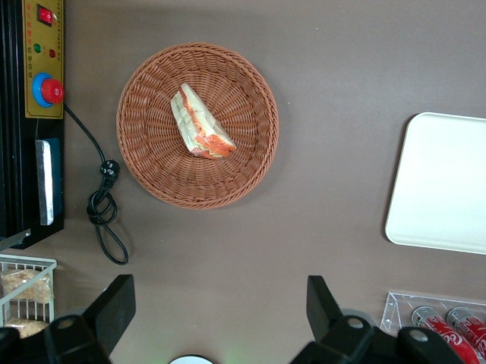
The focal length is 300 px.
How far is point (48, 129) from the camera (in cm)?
52.8
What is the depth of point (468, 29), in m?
0.527
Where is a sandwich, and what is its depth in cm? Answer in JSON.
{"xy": [199, 123], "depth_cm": 46.4}
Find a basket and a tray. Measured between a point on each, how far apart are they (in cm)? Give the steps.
Basket: pixel (152, 163), depth ≈ 57.3 cm
Tray: pixel (440, 182), depth ≈ 57.8 cm
Offset in the image plane ≈ 56.8 cm
Depth offset = 57.8 - 57.3 = 0.5 cm
Distance = sqrt(offset in the image plane^2 + depth offset^2) = sqrt(56.8^2 + 0.5^2) = 56.8 cm
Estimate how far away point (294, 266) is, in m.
0.627
